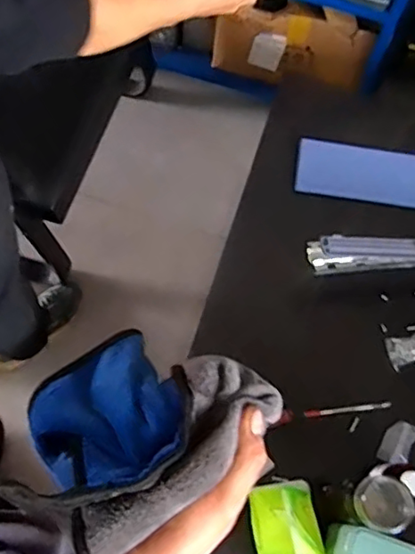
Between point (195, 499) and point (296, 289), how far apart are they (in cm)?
70.7

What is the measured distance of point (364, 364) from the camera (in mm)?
972

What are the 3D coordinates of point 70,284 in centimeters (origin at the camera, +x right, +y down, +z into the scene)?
(-31.9, 1.9, 139.3)

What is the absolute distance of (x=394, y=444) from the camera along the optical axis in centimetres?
92.3

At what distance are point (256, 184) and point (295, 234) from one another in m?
0.123

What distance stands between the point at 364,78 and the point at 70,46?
3.643 feet

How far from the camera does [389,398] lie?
0.952m

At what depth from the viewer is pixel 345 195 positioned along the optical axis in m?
1.073

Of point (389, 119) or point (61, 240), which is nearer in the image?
point (389, 119)

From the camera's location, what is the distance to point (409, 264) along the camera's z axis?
1032 mm

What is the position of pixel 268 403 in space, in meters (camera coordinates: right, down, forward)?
(0.040, 0.082, 0.390)

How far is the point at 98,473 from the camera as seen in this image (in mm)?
353

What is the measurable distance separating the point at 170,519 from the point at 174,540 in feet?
0.047

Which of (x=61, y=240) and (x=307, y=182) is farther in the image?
(x=61, y=240)

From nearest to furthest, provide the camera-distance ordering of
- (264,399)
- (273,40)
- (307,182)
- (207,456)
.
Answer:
1. (207,456)
2. (264,399)
3. (307,182)
4. (273,40)

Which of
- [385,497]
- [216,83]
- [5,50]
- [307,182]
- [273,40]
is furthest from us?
[216,83]

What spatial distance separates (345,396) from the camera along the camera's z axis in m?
0.952

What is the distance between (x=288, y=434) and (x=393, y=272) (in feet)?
1.093

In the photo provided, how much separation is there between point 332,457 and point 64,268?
75.8 cm

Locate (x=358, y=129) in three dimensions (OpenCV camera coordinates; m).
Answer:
(0.280, -0.273, 1.115)

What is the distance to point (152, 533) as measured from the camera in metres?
0.342

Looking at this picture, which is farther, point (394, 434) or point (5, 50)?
point (394, 434)

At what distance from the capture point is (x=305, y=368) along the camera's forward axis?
97.4 centimetres
